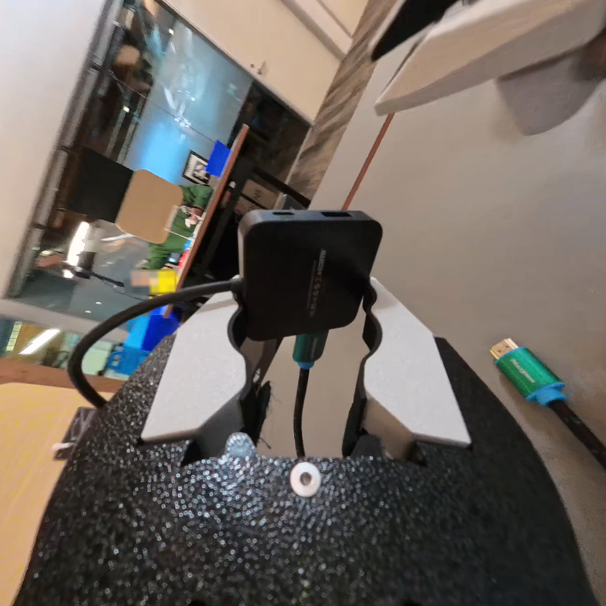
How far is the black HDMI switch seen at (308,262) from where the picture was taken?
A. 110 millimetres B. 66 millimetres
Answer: A.
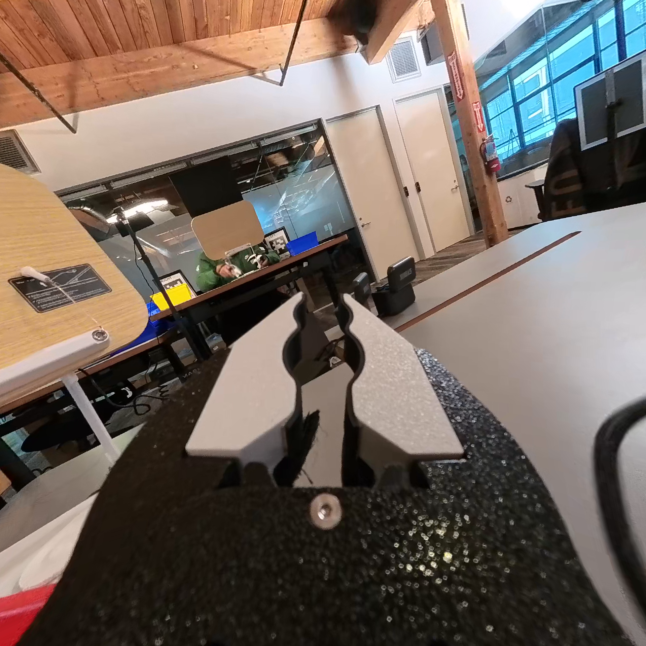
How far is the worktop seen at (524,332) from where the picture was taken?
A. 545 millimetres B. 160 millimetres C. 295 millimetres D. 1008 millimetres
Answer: C.
